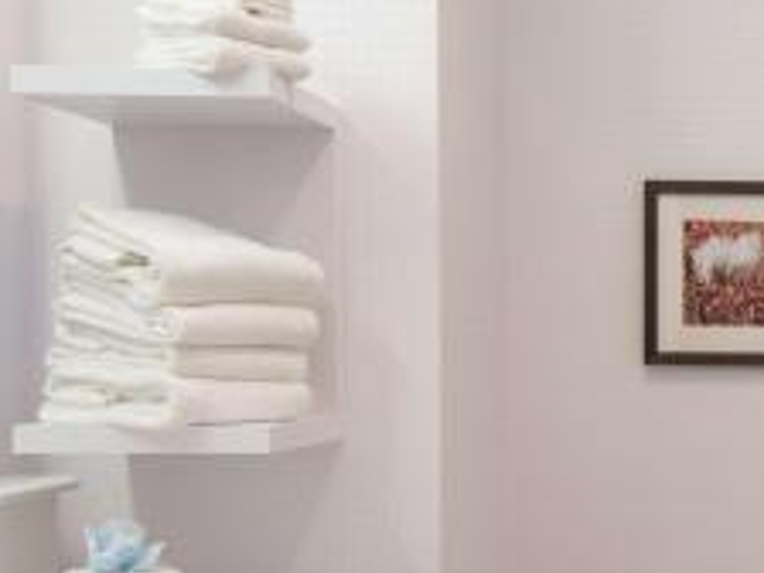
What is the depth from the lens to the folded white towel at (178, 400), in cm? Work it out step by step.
Edge pixels: (43, 392), (310, 410)
True span across the line of sight ≈ 32.1 cm
Apparent span = √((310 - 43)² + (410 - 392)²) = 268 px
Focal length ≈ 2040 px
Depth = focal length × true span / apparent span = 2040 × 32.1 / 268 = 244.3 cm
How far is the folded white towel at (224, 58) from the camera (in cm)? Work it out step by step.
Edge pixels: (138, 55), (310, 61)
True span across the line of sight ≈ 20.5 cm
Apparent span = √((310 - 138)² + (61 - 55)²) = 172 px
Depth = focal length × true span / apparent span = 2040 × 20.5 / 172 = 243.1 cm
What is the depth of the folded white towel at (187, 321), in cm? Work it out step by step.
Edge pixels: (57, 315), (321, 327)
True span across the line of sight ≈ 31.9 cm
Apparent span = √((321 - 57)² + (327 - 315)²) = 264 px
Depth = focal length × true span / apparent span = 2040 × 31.9 / 264 = 246.5 cm
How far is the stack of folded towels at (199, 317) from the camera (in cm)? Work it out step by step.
Edge pixels: (51, 321), (321, 321)
True span across the line of sight ≈ 32.7 cm
Apparent span = 321 - 51 = 270 px
Depth = focal length × true span / apparent span = 2040 × 32.7 / 270 = 247.1 cm
